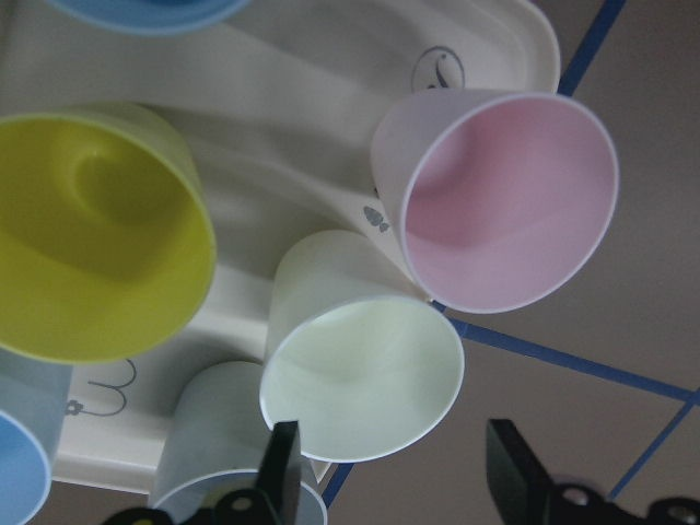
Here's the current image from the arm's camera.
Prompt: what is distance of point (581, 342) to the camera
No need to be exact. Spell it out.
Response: Thirty-two centimetres.

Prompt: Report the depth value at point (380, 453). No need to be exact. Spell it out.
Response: Twenty centimetres.

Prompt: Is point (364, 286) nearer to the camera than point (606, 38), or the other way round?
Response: Point (364, 286).

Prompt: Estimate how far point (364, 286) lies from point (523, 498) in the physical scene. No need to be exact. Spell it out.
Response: Nine centimetres.

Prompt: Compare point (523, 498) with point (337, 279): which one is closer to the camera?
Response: Point (523, 498).

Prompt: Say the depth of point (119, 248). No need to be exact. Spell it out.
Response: Twenty centimetres.

